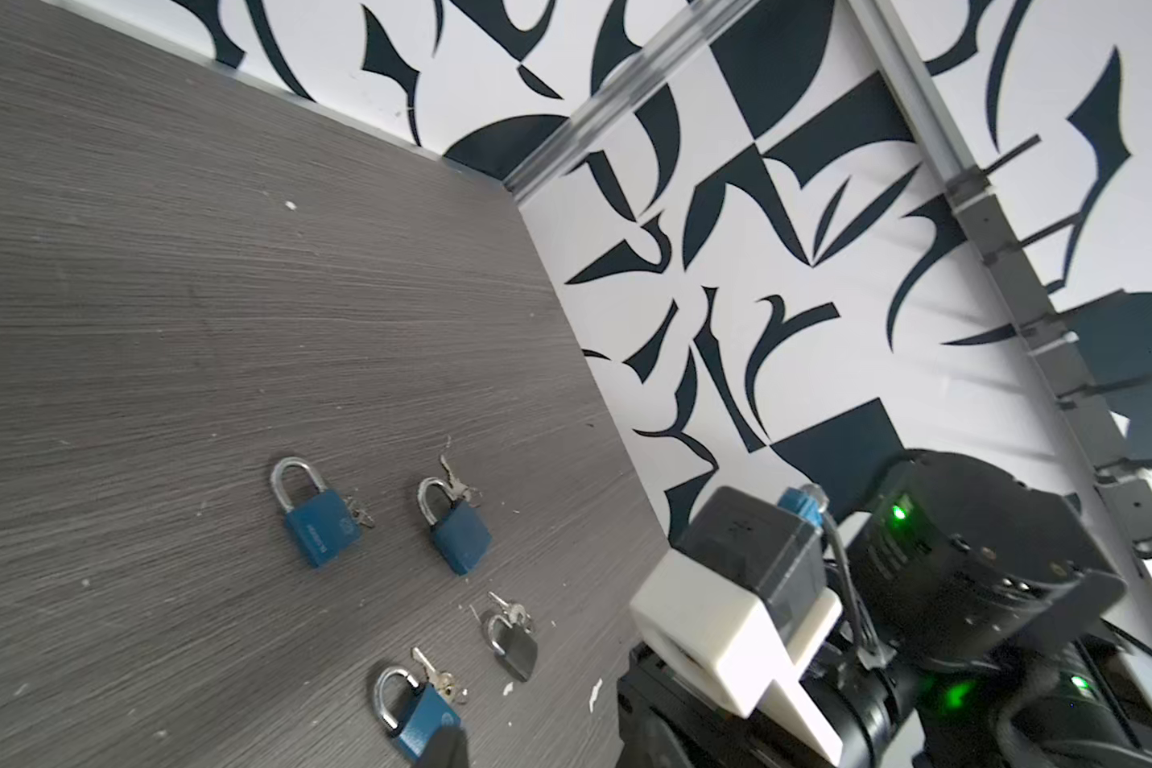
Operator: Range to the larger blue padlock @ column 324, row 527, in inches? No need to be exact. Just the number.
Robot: 13
